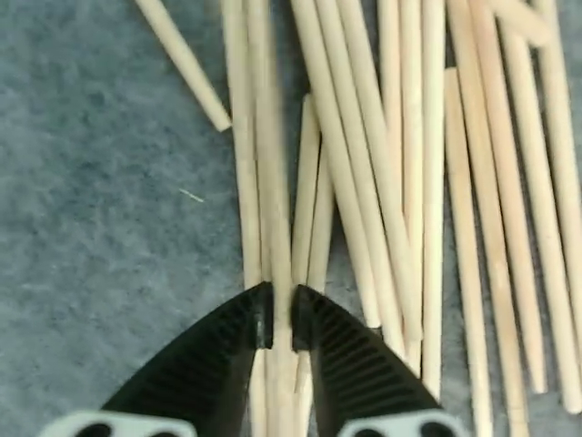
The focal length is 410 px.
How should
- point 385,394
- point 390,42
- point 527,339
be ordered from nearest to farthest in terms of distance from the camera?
point 385,394
point 390,42
point 527,339

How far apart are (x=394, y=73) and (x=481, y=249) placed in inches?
2.36

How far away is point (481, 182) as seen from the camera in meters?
0.120

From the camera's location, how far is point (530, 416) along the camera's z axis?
139mm

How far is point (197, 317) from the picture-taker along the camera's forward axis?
132 millimetres

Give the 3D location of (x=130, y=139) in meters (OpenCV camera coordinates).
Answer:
(-0.050, -0.023, 0.120)

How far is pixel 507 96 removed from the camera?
11.8 cm

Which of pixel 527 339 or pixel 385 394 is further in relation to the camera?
pixel 527 339

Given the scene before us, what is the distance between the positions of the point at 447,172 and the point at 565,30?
50 mm

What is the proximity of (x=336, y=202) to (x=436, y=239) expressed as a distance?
3.2cm

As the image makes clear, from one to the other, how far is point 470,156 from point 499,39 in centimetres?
3.2

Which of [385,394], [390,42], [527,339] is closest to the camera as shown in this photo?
[385,394]

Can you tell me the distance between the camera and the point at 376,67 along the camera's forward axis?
0.381 ft

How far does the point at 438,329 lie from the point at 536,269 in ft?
0.118

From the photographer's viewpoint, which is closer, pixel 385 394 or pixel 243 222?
pixel 385 394

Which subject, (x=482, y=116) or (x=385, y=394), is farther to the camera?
(x=482, y=116)

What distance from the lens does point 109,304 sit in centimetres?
13.0

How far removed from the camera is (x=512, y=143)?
118 mm

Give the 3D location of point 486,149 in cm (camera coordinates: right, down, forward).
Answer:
(5.3, -2.0, 11.8)

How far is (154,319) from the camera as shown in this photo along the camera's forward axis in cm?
13.1

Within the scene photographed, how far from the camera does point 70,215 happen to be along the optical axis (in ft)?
0.408

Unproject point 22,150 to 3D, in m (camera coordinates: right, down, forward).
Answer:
(-0.082, -0.020, 0.121)

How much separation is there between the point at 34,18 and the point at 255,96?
0.065 metres
